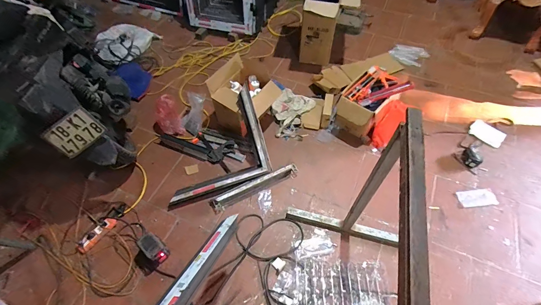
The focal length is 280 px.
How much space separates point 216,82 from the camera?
162.5 cm

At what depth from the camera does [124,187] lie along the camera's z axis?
62.14 inches

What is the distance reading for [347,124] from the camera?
1.729 m

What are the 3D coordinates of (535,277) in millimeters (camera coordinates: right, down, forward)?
(1226, 577, 1292)

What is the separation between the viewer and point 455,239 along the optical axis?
1417 millimetres

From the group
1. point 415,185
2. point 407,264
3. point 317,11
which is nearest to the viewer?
point 407,264

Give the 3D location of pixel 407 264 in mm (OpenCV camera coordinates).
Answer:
(263, 214, 537)

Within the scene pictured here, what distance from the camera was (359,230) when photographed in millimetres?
1387

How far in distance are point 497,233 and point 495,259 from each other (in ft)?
0.428

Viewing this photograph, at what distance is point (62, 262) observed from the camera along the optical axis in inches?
50.65

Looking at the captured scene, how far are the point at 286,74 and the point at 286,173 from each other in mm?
909

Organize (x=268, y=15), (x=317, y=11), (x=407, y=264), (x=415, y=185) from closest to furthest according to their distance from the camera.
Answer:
(x=407, y=264)
(x=415, y=185)
(x=317, y=11)
(x=268, y=15)

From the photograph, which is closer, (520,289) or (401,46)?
(520,289)

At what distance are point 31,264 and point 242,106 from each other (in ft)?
4.083

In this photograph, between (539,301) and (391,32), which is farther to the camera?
(391,32)

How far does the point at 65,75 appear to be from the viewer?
1.297 m

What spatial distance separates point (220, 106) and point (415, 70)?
1.520 metres

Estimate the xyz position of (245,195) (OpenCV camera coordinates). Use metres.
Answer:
(-0.139, 0.235, 1.524)

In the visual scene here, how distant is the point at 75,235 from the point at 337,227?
4.304 ft

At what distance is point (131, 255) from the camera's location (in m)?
1.306

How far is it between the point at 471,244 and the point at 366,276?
567mm

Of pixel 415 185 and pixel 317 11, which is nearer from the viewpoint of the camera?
pixel 415 185

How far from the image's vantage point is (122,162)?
154.1 centimetres
